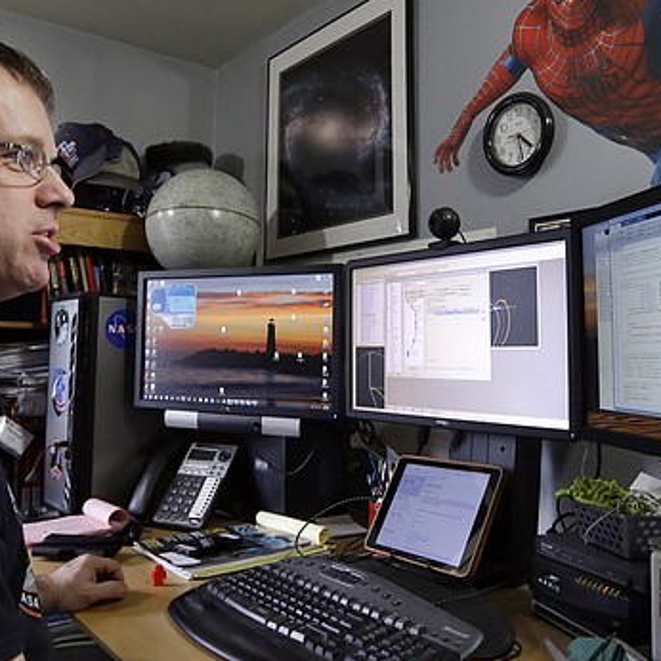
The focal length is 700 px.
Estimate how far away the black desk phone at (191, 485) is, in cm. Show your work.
Edges: (201, 440), (162, 528)
Physical span across the view ≈ 23.8 cm
Span in the image = sqrt((201 - 162)^2 + (528 - 440)^2) = 96 px
Distance = focal length * physical span / span in the image = 700 * 23.8 / 96 = 173.5 cm
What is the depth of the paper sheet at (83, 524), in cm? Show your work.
Edges: (22, 527), (128, 512)
Physical span across the view ≈ 24.6 cm
Span in the image = sqrt((128 - 22)^2 + (527 - 512)^2) = 107 px
Distance = focal length * physical span / span in the image = 700 * 24.6 / 107 = 160.9 cm
